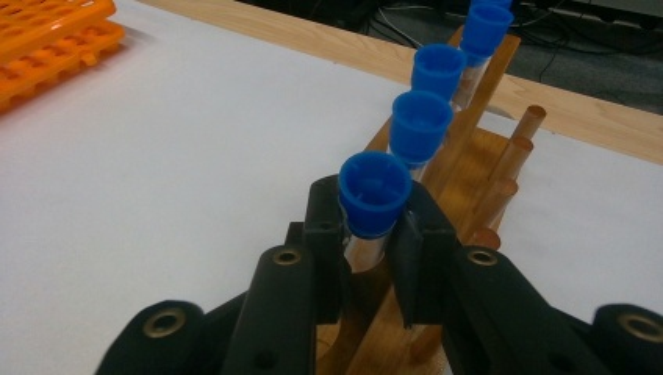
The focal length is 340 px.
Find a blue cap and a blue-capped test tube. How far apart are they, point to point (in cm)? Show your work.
Blue cap: at (374, 175), depth ≈ 7.4 cm
Blue-capped test tube: at (422, 114), depth ≈ 8.0 cm
Gap across the image ≈ 1.9 cm
Depth gap = 8.0 − 7.4 = 0.6 cm
Straight-line distance = √(gap across the image² + depth gap²) = √(1.9² + 0.6²) = 2.0 cm
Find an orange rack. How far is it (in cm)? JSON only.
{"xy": [58, 33], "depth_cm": 30.1}
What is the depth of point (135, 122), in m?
0.28
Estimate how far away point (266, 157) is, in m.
0.26
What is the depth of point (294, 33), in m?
0.41
